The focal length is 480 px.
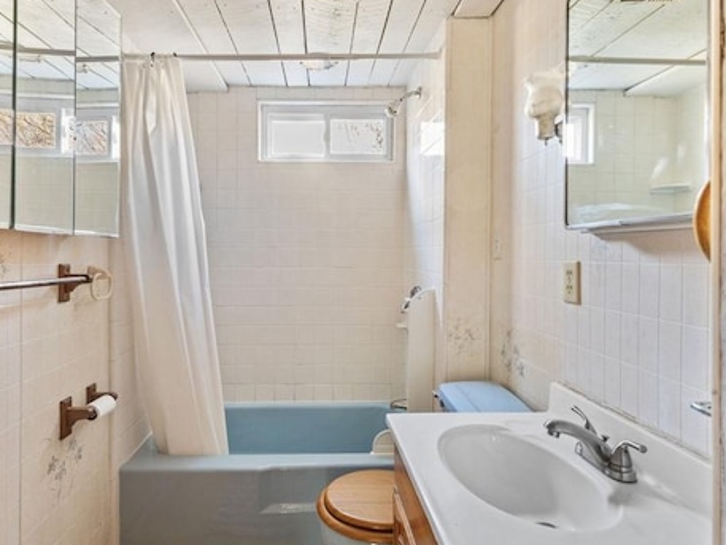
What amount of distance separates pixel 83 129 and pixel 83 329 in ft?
2.34

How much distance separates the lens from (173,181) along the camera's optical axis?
2.00 m

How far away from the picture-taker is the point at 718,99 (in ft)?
1.80

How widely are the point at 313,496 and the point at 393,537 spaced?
0.63 metres

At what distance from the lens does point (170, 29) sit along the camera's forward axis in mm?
1985

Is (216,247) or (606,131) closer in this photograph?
(606,131)

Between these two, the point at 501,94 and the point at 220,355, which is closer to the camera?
the point at 501,94

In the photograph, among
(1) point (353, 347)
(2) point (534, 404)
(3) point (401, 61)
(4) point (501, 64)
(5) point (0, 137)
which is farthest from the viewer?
(1) point (353, 347)

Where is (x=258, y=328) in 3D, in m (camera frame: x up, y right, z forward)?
(-0.33, -0.62, 2.82)

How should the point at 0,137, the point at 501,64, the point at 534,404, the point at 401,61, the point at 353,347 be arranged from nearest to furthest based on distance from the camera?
the point at 0,137 < the point at 534,404 < the point at 501,64 < the point at 401,61 < the point at 353,347

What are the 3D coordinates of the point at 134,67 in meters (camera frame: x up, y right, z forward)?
(0.86, -0.96, 1.94)

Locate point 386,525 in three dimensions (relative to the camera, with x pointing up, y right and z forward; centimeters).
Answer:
(-75, 7, 147)

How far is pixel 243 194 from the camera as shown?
2798 mm

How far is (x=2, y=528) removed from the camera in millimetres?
1270

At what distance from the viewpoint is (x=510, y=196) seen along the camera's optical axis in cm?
183

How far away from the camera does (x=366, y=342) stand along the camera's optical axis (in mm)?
2877

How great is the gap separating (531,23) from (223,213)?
188 centimetres

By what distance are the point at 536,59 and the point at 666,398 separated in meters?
1.08

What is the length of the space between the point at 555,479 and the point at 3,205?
1.48 meters

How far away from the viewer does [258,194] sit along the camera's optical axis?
9.20ft

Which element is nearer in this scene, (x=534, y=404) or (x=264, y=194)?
(x=534, y=404)

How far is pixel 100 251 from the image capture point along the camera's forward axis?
1860 mm

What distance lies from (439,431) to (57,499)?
4.24 ft
